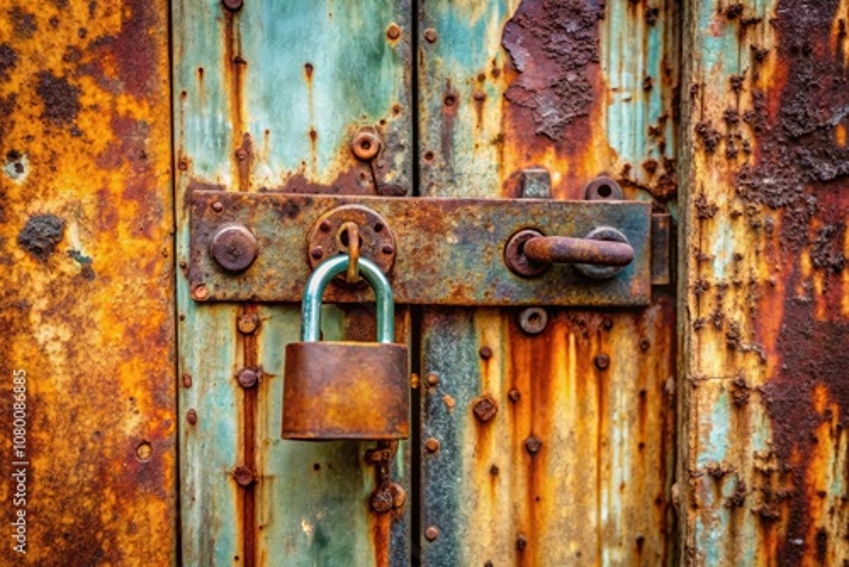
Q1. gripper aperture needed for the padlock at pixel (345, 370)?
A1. Something like 4.7 cm.

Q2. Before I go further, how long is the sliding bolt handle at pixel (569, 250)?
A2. Looks like 5.3 cm.

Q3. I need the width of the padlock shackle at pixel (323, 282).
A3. It measures about 3.5 cm.

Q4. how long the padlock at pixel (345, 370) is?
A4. It's about 7.0 cm long.

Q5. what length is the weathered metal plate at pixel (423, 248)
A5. Maybe 19.8 cm.

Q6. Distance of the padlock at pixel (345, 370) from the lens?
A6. 45.0 cm from the camera.

